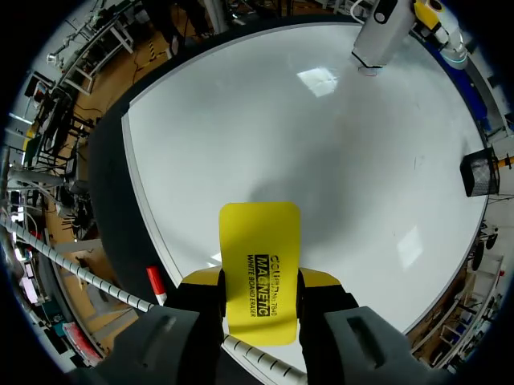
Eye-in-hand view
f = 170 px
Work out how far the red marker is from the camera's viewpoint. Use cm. Somewhere near 16.2 centimetres.
